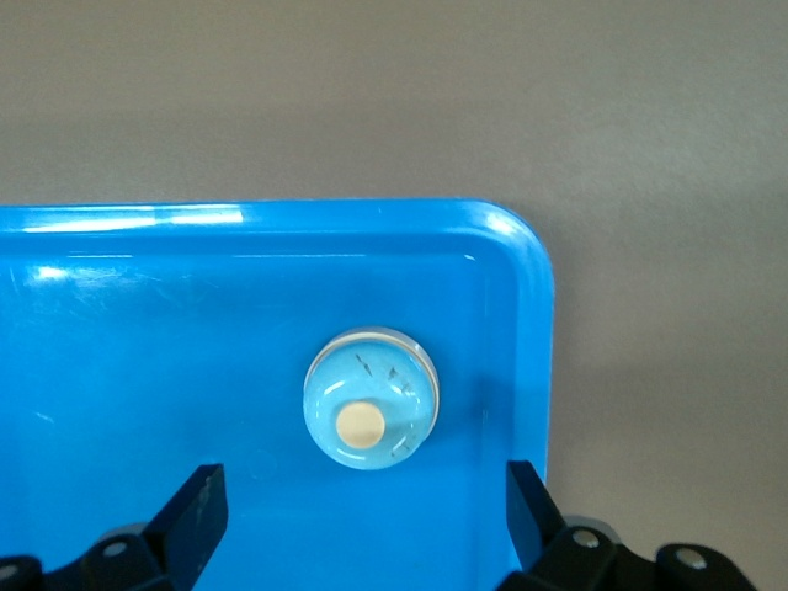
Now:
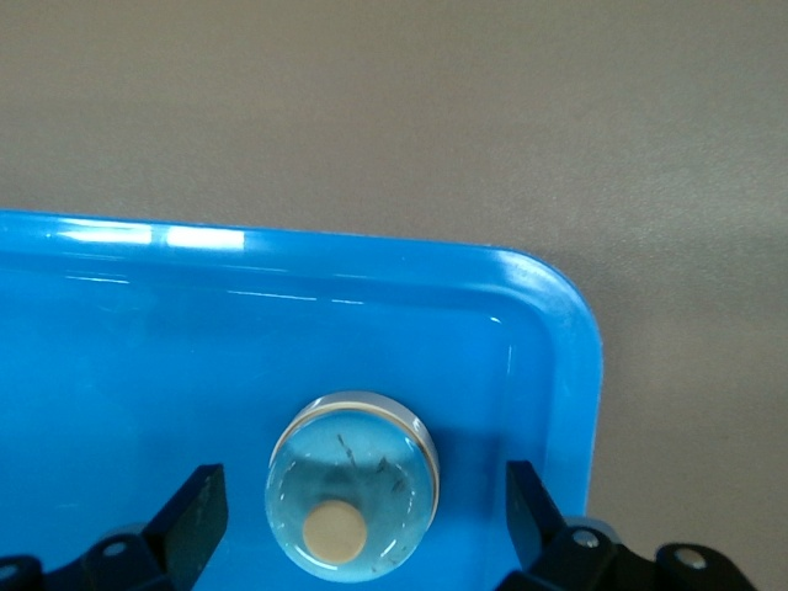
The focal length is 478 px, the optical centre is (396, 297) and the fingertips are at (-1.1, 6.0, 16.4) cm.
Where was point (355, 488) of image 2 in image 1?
[373, 392]
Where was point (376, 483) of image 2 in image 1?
[388, 387]
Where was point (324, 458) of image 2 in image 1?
[347, 374]
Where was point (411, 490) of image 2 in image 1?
[417, 390]
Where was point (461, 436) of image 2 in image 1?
[452, 359]
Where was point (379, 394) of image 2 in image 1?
[385, 327]
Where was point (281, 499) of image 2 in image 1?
[317, 407]
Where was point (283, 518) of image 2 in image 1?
[320, 420]
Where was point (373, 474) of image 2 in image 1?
[386, 381]
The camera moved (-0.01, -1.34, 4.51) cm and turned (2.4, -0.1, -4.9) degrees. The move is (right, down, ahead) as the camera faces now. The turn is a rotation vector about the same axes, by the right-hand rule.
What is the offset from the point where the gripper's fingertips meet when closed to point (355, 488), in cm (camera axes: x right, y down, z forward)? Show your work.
Match in image 1: (373, 392)
Lens distortion: small
With the camera's turn undone = (373, 392) rotated by (-2.4, 0.1, 4.9) degrees = (365, 411)
Disparity in y = 411 - 488 = -77 px
Pixels from centre = 411 - 297 = 114 px
Depth = (focal length * move down - pixels from centre * move ahead) / disparity = (478 * (-1.34) - 114 * 4.51) / (-77) = (-640.52 - 514.14) / (-77) = -1154.66 / (-77) = 15.0 cm
Right of the camera = (x - centre x) * depth / focal length = (355 - 396) * 15.0 / 478 = -1.3 cm
Down from the camera = (y - centre y) * depth / focal length = (488 - 297) * 15.0 / 478 = 6.0 cm
Offset = (right, down, depth) - fingertips = (-1.3, 6.0, 15.0) - (-1.1, 6.0, 16.4) = (-0.2, 0.0, -1.4) cm
Is that point where the fingertips would close? yes
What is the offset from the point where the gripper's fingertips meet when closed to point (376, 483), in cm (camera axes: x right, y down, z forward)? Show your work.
Match in image 1: (388, 387)
Lens distortion: small
With the camera's turn undone = (388, 387) rotated by (-2.4, 0.1, 4.9) degrees = (380, 407)
Disparity in y = 407 - 483 = -76 px
Pixels from centre = 407 - 297 = 110 px
Depth = (focal length * move down - pixels from centre * move ahead) / disparity = (478 * (-1.34) - 110 * 4.51) / (-76) = (-640.52 - 496.1) / (-76) = -1136.62 / (-76) = 15.0 cm
Right of the camera = (x - centre x) * depth / focal length = (376 - 396) * 15.0 / 478 = -0.6 cm
Down from the camera = (y - centre y) * depth / focal length = (483 - 297) * 15.0 / 478 = 5.8 cm
Offset = (right, down, depth) - fingertips = (-0.6, 5.8, 15.0) - (-1.1, 6.0, 16.4) = (0.5, -0.2, -1.4) cm
Is that point where the fingertips would close? yes
